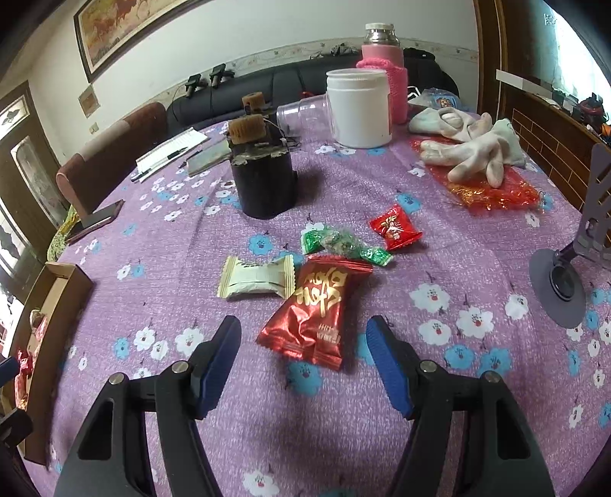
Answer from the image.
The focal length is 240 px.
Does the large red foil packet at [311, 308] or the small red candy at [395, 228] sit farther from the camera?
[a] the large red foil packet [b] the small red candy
[b]
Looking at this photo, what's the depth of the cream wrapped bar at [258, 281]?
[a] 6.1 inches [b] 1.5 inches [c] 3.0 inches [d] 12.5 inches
[a]
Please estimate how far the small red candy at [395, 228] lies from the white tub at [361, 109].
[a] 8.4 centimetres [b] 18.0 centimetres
[b]
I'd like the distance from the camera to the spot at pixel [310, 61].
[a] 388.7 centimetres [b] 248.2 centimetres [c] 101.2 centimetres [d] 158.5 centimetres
[c]
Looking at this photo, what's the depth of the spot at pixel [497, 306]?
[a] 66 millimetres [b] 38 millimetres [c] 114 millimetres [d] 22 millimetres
[c]
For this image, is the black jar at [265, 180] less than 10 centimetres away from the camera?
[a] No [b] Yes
[a]
